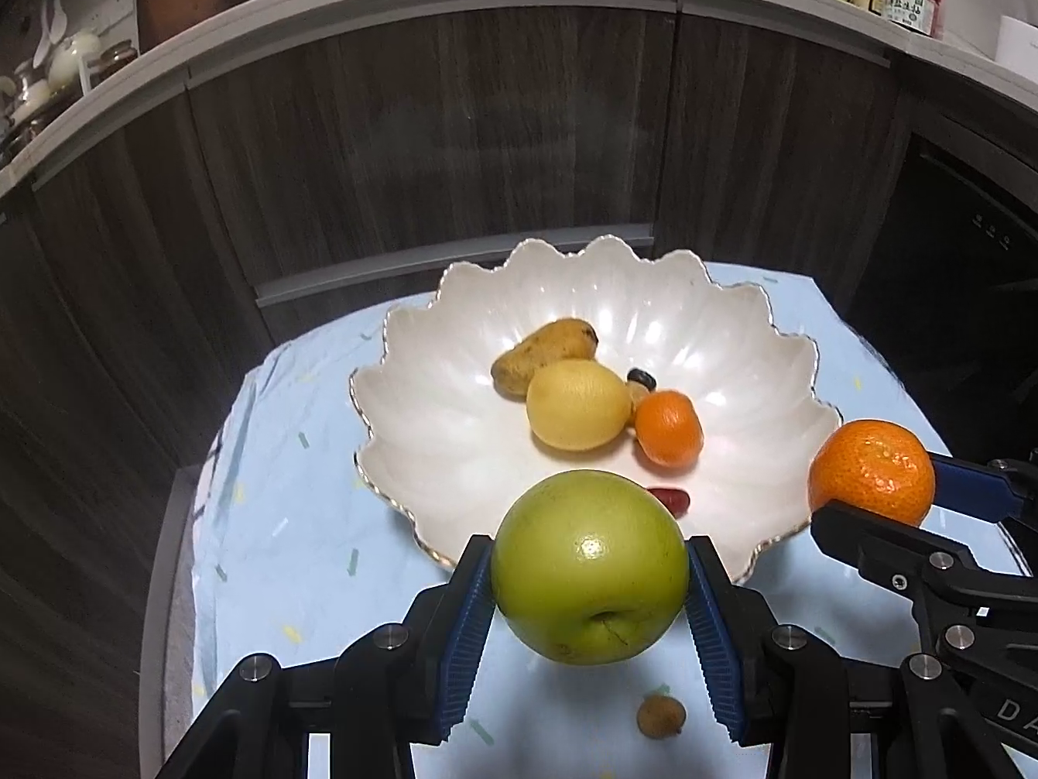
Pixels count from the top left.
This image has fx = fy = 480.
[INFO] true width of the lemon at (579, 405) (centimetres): 6.1
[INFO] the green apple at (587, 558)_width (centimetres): 4.4
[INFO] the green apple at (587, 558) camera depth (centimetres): 9.3
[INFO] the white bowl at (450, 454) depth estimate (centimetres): 28.8
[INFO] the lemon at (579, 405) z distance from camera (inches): 10.5
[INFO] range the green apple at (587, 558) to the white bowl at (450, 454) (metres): 0.213
